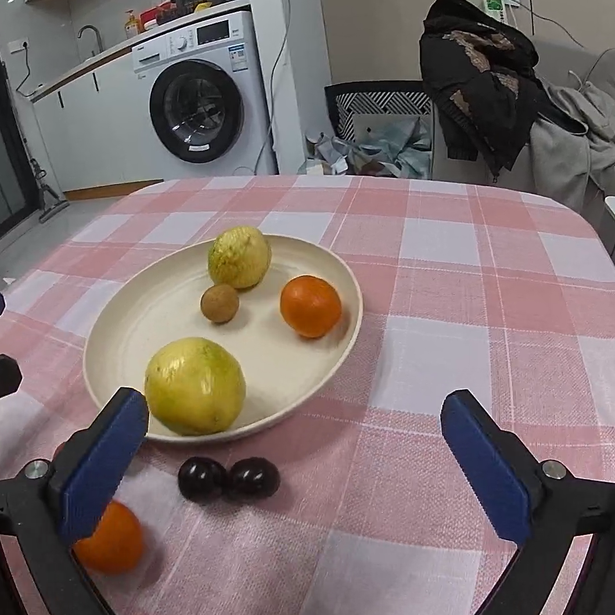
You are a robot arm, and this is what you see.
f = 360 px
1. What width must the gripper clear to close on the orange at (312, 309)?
Approximately 4.1cm
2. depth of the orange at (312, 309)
Approximately 22.6cm
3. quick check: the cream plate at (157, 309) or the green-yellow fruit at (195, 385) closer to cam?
The green-yellow fruit
